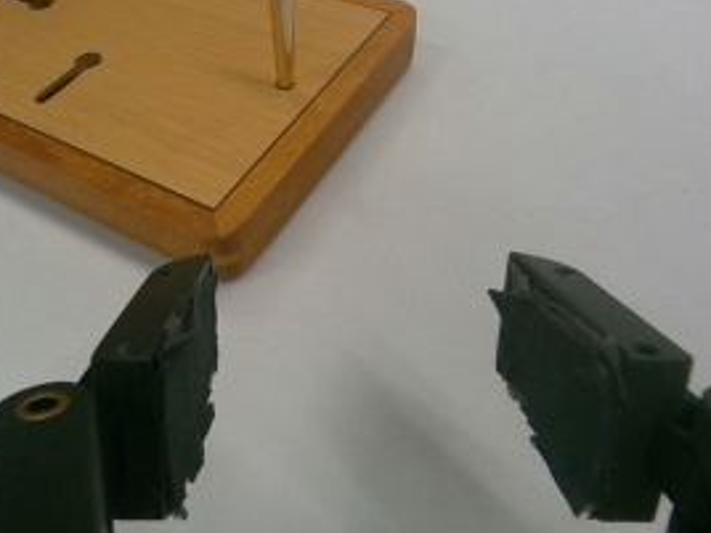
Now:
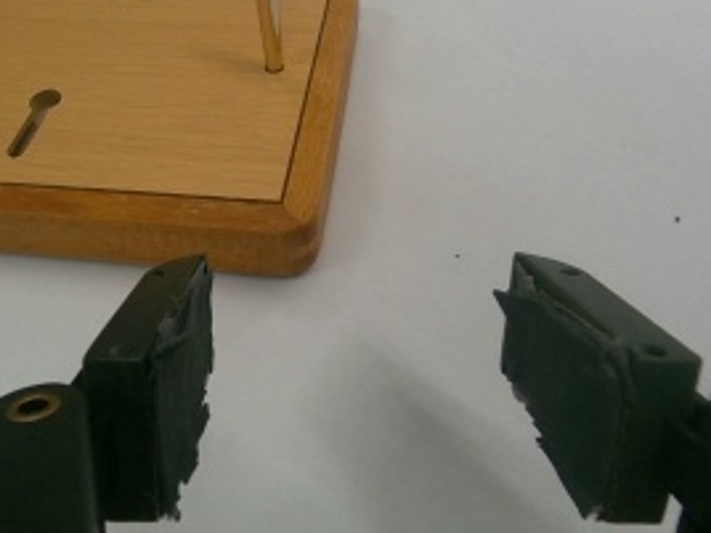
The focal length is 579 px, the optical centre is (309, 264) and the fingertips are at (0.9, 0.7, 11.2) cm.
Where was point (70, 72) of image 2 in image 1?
[119, 42]
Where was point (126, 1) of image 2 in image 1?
out of view
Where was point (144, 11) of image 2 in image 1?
[209, 3]
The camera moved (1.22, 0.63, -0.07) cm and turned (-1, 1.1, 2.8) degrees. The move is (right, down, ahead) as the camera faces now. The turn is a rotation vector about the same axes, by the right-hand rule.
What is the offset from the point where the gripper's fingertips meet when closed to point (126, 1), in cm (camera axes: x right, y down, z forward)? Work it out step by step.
In image 1: out of view, so can't triangulate
Depth by eye ≈ 19.9 cm
Right of the camera = (x − centre x) × depth ÷ focal length = (126 − 309) × 19.9 ÷ 579 = -6.3 cm
Down from the camera = (y − centre y) × depth ÷ focal length = (1 − 264) × 19.9 ÷ 579 = -9.0 cm
Offset = (right, down, depth) − fingertips = (-6.3, -9.0, 19.9) − (0.9, 0.7, 11.2) = (-7.2, -9.7, 8.7) cm
Between the fingers? no
